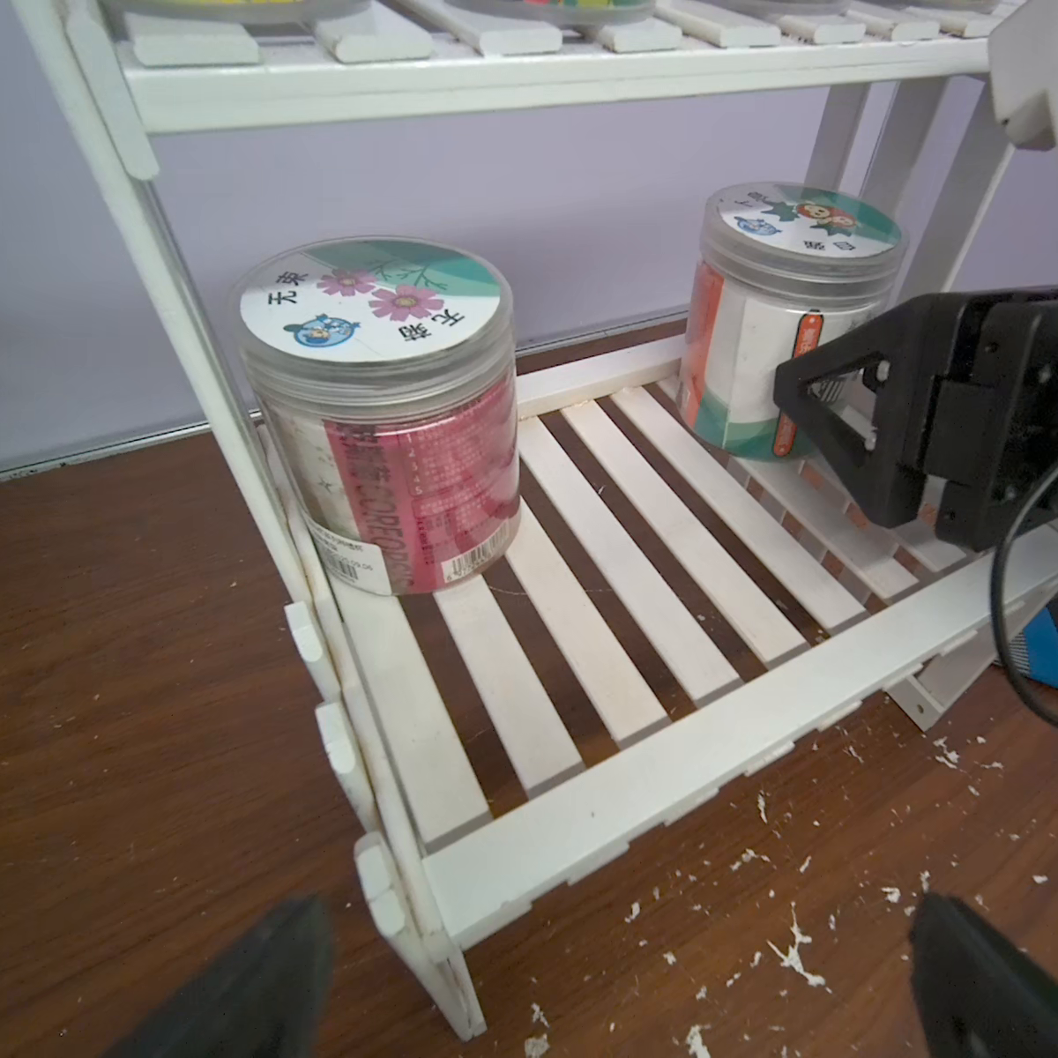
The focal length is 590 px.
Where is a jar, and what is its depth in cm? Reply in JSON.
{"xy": [379, 354], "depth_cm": 16.0}
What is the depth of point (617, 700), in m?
0.198
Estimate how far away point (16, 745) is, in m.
0.309
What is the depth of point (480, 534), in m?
0.216
